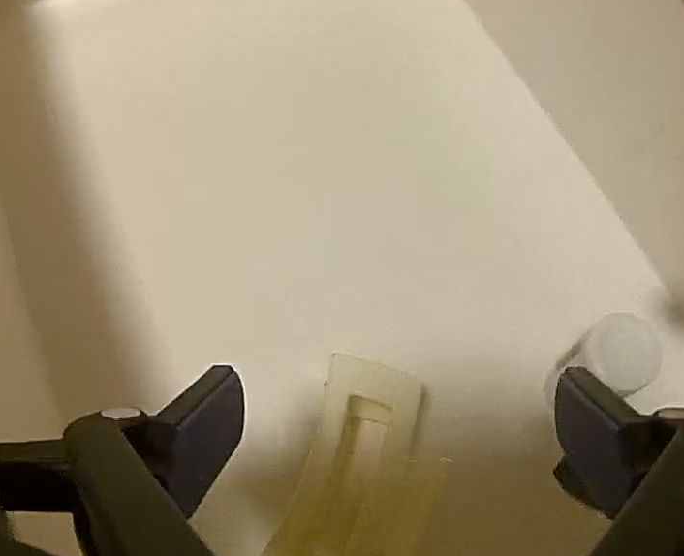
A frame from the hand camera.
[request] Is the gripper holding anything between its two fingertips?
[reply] No, the fingertips are apart with nothing gripped between them.
[request] closer one? the cream plastic clip at (364, 461) / pixel (102, 176)
[reply] cream plastic clip at (364, 461)
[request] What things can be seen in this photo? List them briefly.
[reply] Two dark gripper fingers, a cream plastic piece, a small white cylindrical object, a pale surface
[request] Is pixel (420, 488) located more distant from the camera compared to pixel (622, 297)?
[reply] no
[request] Between the cream plastic clip at (364, 461) and pixel (615, 188), what's the distance? Report lengths in metres.
[reply] 0.163
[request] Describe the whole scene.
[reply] Two dark gripper fingers reach in from the lower left and lower right over a smooth, pale surface. Between them, at the bottom, is a cream, translucent-looking plastic piece with a rectangular recess. A small whitish cylindrical object sits by the right finger, and the upper part of the surface is mostly bare.
